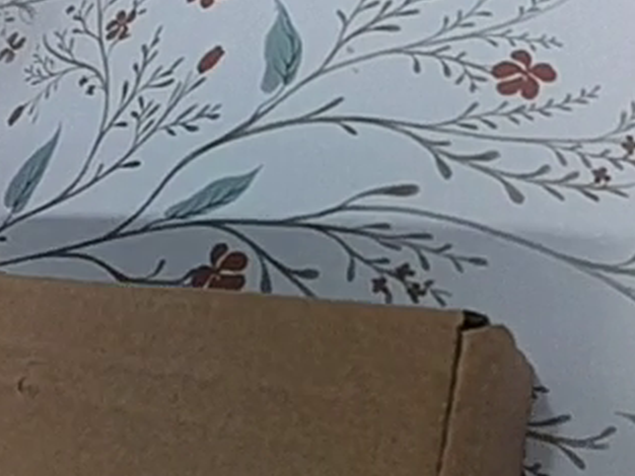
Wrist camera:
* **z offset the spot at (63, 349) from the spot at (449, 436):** 3.1cm
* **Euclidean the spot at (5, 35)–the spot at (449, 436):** 24.2cm
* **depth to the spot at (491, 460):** 9.9cm
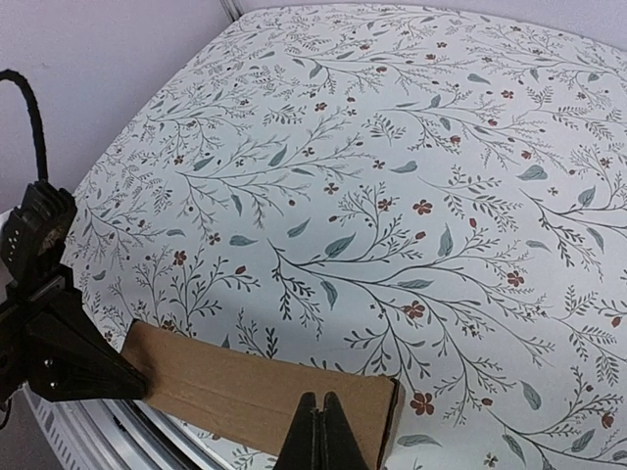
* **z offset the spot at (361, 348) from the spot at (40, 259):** 10.7cm
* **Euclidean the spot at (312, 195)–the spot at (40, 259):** 25.0cm
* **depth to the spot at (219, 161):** 40.5cm
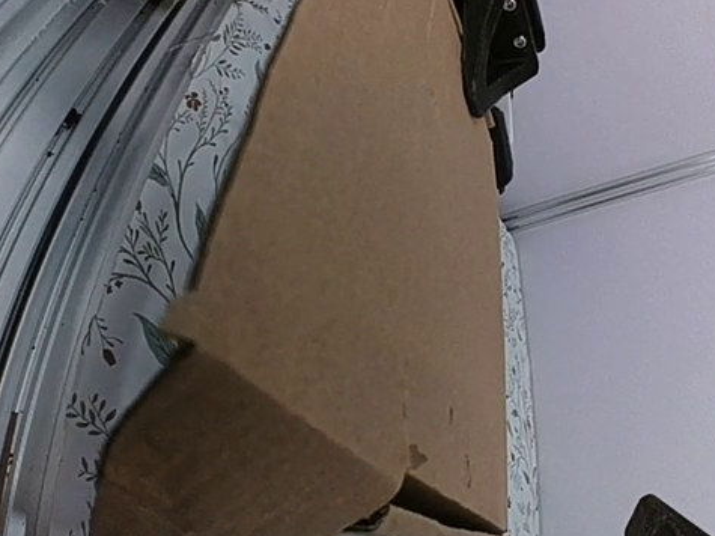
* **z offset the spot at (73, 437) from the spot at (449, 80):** 4.0cm
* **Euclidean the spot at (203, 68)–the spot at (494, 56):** 21.6cm
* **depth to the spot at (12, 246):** 19.9cm
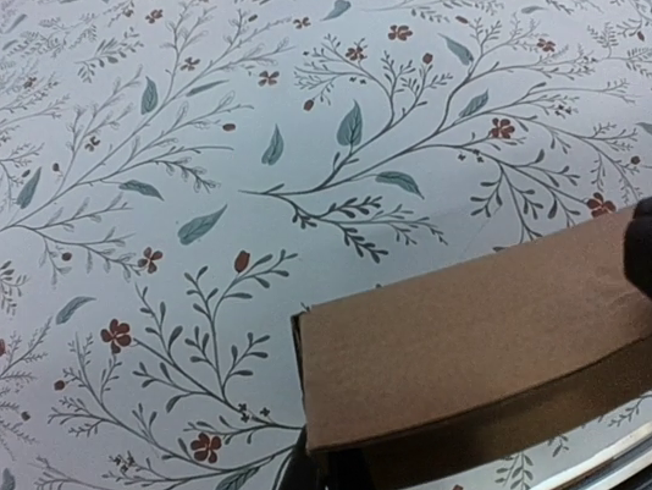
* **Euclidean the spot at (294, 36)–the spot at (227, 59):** 4.9cm
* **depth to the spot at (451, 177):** 21.4cm
